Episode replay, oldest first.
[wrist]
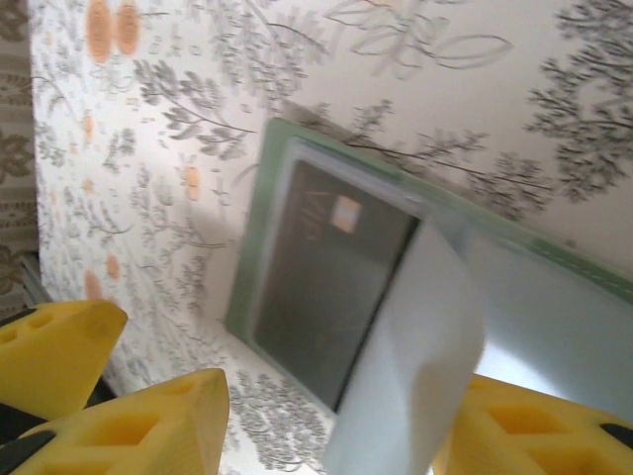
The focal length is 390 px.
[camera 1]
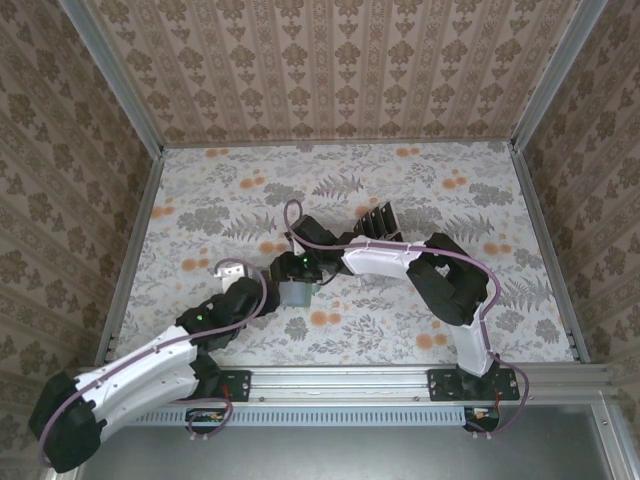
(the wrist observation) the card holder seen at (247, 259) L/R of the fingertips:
Left
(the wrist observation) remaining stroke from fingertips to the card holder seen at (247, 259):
8 cm
